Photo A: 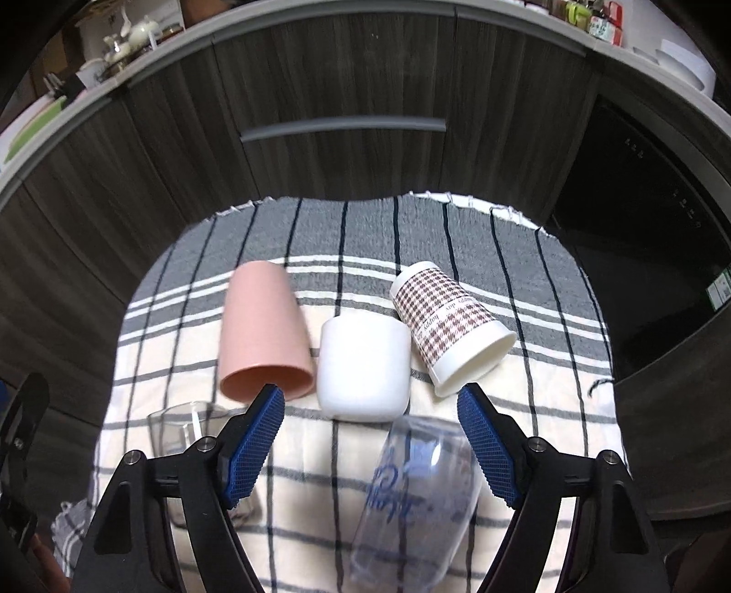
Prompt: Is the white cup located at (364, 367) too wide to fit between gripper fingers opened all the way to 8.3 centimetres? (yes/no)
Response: no

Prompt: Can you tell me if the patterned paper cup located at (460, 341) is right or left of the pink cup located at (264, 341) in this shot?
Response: right

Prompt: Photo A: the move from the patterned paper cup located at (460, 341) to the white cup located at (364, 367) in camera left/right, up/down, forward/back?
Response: 6.2 centimetres left / 1.6 centimetres down / 0.1 centimetres forward

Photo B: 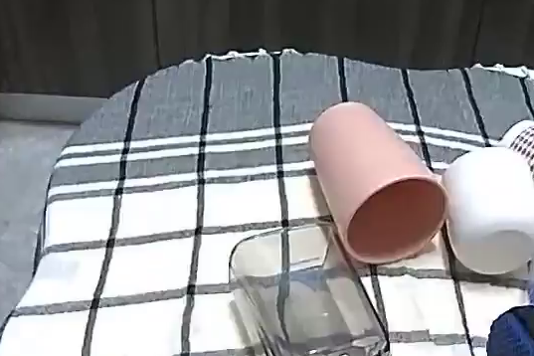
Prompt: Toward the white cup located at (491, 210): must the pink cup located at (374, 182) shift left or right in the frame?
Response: right

